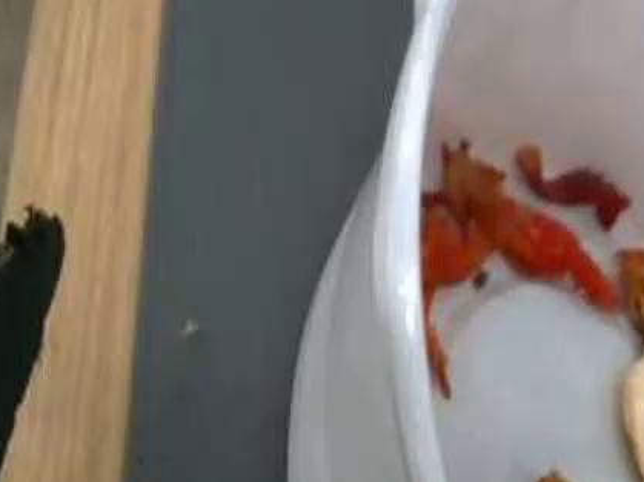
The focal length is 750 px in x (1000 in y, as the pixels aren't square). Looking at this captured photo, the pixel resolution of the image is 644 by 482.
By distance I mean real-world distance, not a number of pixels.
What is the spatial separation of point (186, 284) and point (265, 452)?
41 millimetres

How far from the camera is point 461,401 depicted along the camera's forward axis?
0.235m

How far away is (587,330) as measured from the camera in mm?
265

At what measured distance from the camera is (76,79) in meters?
0.208

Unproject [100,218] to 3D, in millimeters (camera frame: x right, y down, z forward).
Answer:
(-60, -4, 200)

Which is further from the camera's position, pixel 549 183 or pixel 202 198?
pixel 549 183

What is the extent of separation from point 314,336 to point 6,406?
10.6 centimetres

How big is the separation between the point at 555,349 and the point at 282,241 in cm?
10.2

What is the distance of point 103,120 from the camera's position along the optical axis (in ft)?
0.686

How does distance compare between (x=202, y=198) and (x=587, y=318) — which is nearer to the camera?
(x=202, y=198)

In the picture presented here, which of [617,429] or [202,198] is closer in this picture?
[202,198]

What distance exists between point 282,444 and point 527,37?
120 millimetres

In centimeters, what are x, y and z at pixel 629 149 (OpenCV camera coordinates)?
(10.8, -2.4, 26.4)

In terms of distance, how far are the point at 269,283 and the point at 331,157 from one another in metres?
0.042

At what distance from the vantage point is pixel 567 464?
0.246m

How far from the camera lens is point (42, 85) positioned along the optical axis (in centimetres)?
20.3

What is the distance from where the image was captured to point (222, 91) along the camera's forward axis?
0.756 ft

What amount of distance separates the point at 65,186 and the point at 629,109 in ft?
0.604

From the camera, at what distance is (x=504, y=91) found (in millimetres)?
244

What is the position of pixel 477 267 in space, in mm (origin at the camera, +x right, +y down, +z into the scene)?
(52, 7, 252)

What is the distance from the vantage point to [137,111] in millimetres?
215
